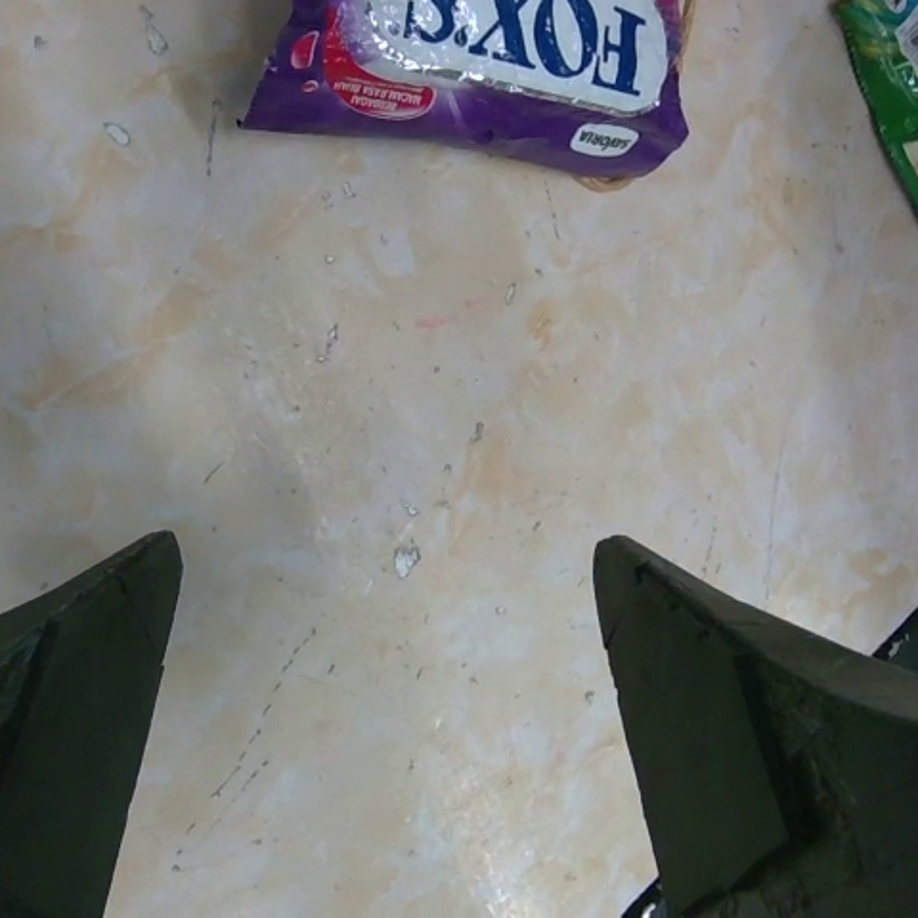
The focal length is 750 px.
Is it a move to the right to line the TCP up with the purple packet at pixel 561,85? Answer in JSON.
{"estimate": true}
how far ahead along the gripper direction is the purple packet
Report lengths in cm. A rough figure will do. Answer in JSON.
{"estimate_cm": 11}
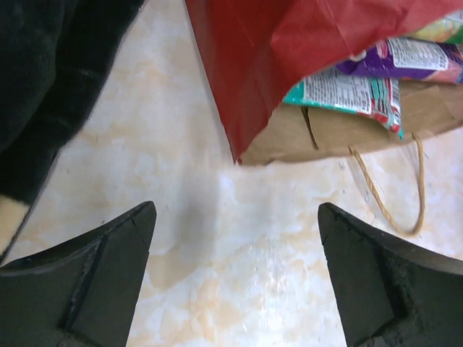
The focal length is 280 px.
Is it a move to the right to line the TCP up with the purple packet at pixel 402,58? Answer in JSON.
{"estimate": true}
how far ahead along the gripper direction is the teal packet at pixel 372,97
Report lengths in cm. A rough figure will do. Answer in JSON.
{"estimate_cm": 13}
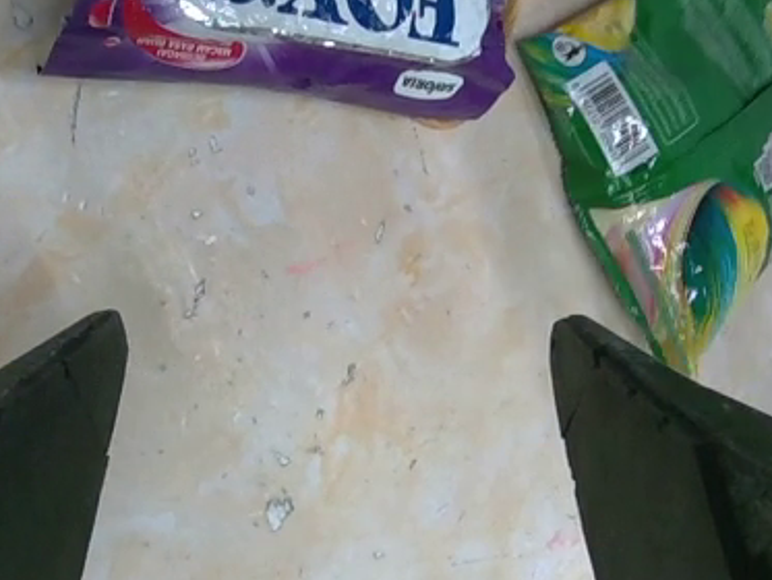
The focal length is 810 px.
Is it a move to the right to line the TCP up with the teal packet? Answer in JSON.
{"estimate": true}
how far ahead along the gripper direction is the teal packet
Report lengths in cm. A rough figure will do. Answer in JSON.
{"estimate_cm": 15}
